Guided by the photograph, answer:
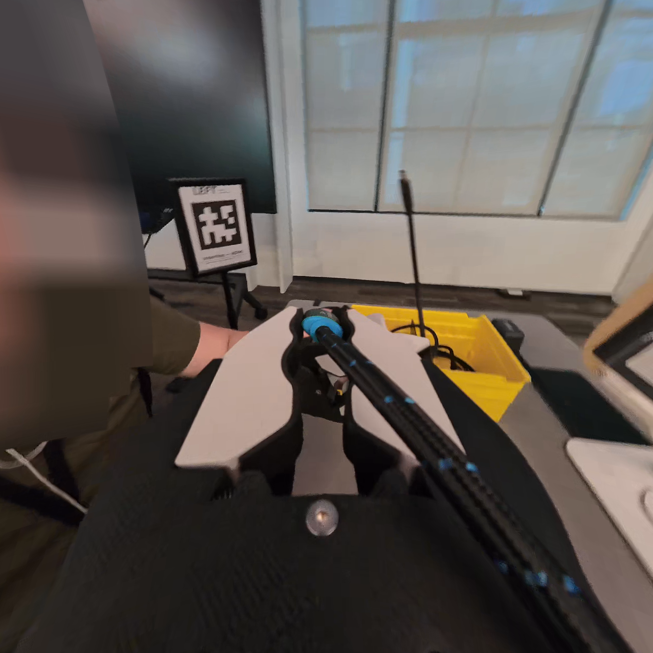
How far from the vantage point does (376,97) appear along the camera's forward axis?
94.12 inches

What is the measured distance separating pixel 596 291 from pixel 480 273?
3.831 feet

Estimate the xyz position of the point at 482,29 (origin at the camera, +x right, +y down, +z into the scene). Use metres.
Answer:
(1.204, -2.296, 2.120)

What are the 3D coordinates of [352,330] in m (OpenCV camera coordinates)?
(0.010, 0.001, 0.111)

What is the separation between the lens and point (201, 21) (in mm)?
1139

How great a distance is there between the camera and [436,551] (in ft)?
0.15

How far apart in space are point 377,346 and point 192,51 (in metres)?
1.73

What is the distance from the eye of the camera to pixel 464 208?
2688 millimetres

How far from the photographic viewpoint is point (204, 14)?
112.7cm

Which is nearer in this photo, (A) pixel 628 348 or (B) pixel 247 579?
(B) pixel 247 579

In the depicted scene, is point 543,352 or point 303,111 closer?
point 543,352

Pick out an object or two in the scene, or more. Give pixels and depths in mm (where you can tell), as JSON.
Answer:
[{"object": "framed marker sign", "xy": [215, 228], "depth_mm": 933}, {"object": "black braided HDMI cable", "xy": [406, 406]}, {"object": "grey table", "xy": [551, 459], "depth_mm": 396}, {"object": "yellow bin", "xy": [470, 356], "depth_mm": 595}]

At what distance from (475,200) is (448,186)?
0.978 feet

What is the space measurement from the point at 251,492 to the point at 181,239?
1072 millimetres

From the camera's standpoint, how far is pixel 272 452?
6.9 cm

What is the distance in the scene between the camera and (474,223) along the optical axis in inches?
105.62

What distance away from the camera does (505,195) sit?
2.59 m
